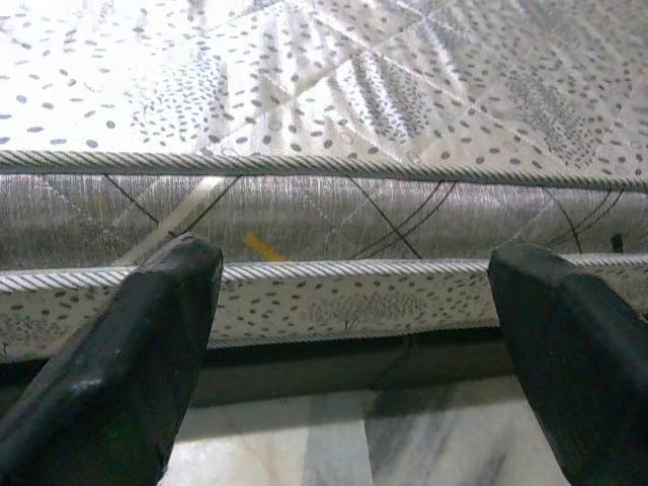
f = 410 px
Please tell me the depth of the point at x=336, y=465 as seen from the camera. [centimeters] Roughly is fine. Roughly 54 centimeters.
Please tell me the depth of the point at x=321, y=94 as seen from the camera. [centimeters] Roughly is fine. Roughly 30 centimeters.
Please tell me the depth of the point at x=130, y=195 as seen from the camera. [centimeters] Roughly is fine. Roughly 23 centimeters.
Please tell me the depth of the point at x=412, y=259 as seen from the camera. [centimeters] Roughly is fine. Roughly 29 centimeters.
